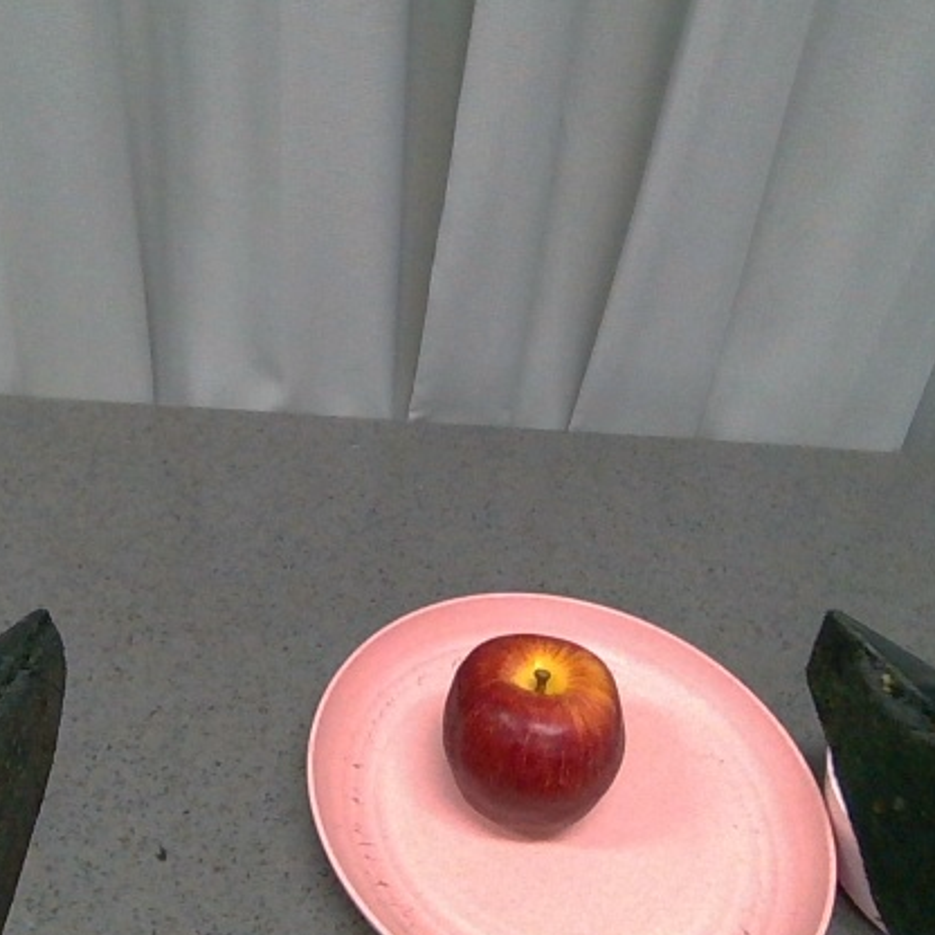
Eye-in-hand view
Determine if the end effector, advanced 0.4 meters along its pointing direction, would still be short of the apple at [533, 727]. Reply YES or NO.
NO
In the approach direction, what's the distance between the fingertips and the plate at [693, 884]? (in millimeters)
162 millimeters
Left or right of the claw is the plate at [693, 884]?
right
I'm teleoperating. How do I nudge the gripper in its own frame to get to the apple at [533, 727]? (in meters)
0.065 meters right, 0.198 meters down, 0.180 meters forward
